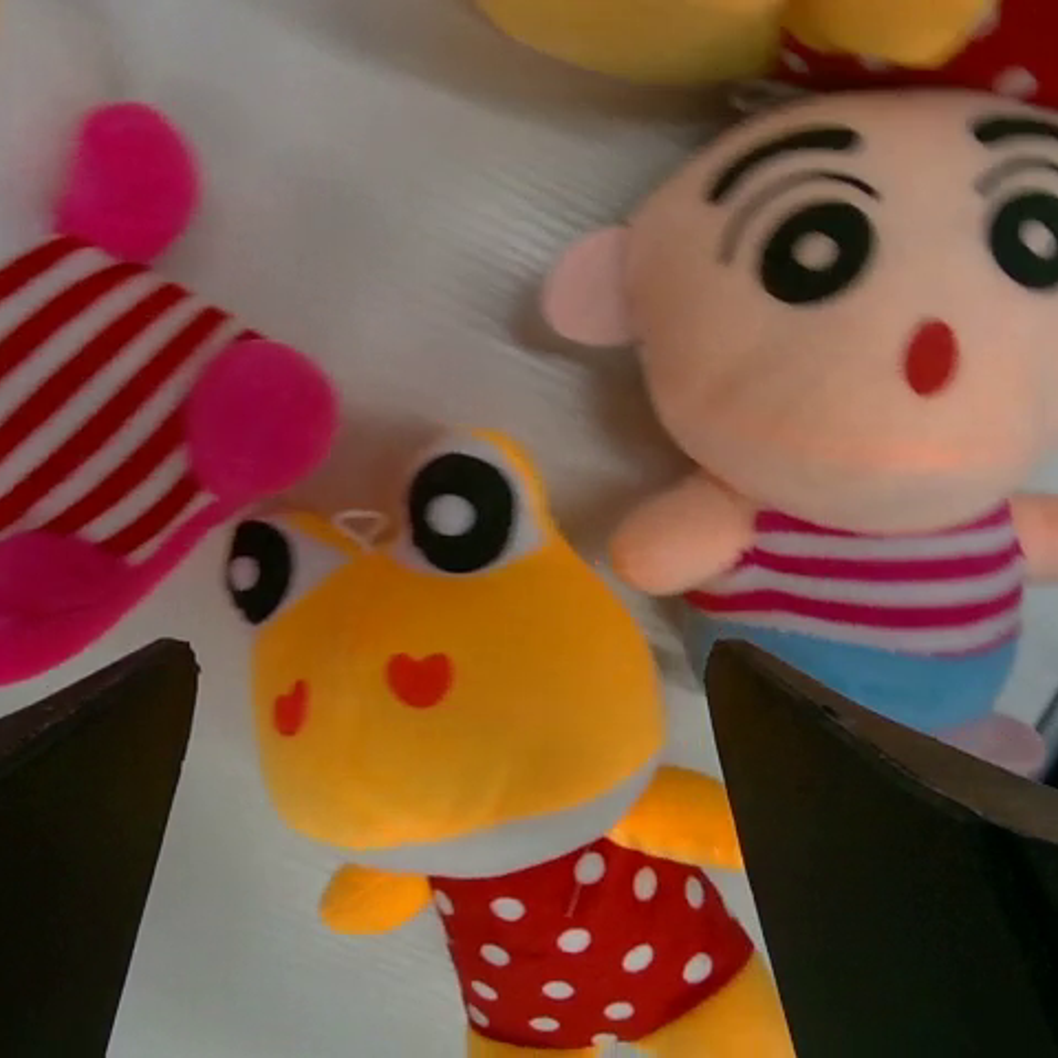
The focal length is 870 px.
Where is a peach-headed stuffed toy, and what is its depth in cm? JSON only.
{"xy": [884, 292], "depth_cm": 17.0}
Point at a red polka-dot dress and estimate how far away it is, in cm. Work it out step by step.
Location: (587, 948)
Edges: (458, 977), (729, 915)
Size in the image = √((729 − 458)² + (977 − 915)²) = 278 px
Physical size ≈ 8.0 cm
Depth = focal length × physical size ÷ size in the image = 870 × 8.0 ÷ 278 = 25.0 cm
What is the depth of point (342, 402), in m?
0.264
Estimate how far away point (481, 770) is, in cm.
19.4
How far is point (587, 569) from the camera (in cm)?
21.1
